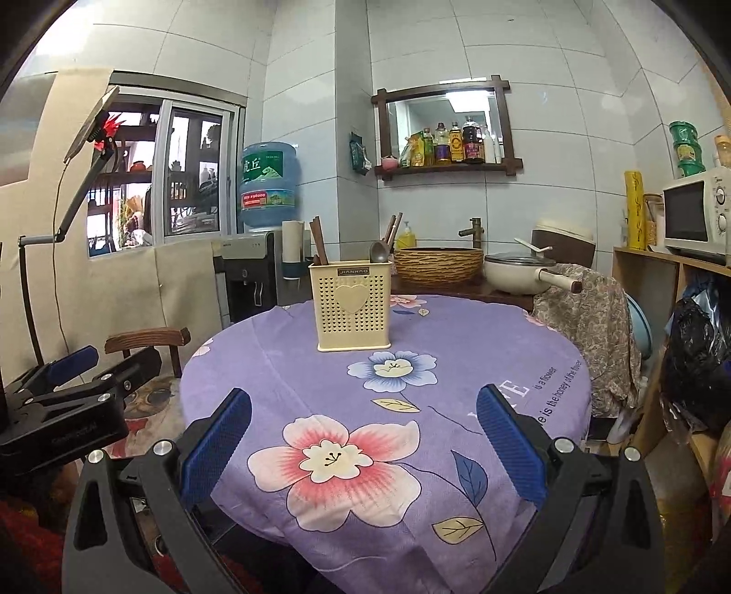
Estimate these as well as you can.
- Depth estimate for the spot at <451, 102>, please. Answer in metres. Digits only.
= 1.155
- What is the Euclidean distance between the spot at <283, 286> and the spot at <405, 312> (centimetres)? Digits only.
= 61.3
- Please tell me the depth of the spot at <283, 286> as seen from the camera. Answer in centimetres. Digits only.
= 113.5
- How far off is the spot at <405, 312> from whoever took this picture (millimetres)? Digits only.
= 727
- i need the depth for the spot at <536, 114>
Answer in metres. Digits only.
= 0.969
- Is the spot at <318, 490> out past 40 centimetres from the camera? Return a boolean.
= false
